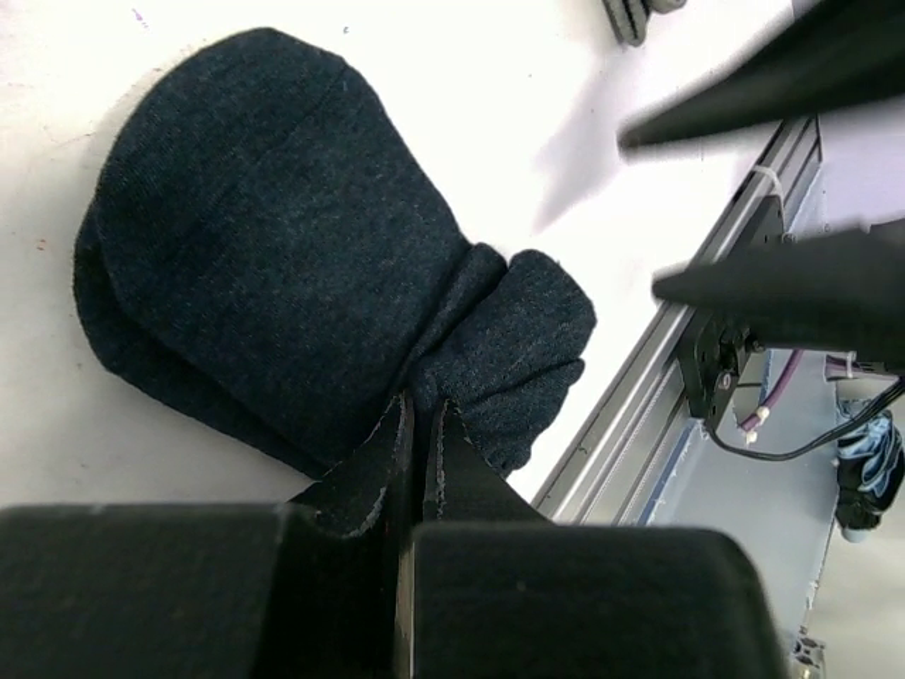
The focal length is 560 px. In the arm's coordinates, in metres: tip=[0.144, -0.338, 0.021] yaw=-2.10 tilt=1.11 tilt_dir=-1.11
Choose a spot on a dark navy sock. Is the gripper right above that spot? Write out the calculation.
Dark navy sock: at (277, 275)
Going straight down, the gripper lands at: (390, 402)
Offset right in the picture ≈ -0.040 m
Offset up in the picture ≈ 0.033 m
Picture right, in the arm's axes = (cos(yaw), sin(yaw)) = (cos(-2.10), sin(-2.10)) = (-0.505, -0.863)
Picture up, in the arm's axes = (-sin(yaw), cos(yaw)) = (0.863, -0.505)
Move = offset right × picture right + offset up × picture up = -0.040 × (-0.505, -0.863) + 0.033 × (0.863, -0.505) = (0.049, 0.018) m
Target = tip + move = (0.144, -0.338) + (0.049, 0.018) = (0.193, -0.320) m
Distance to move = √(0.049² + 0.018²) = 0.052 m
Lined up (within 0.02 m)? 0.052 ≥ 0.02, so no
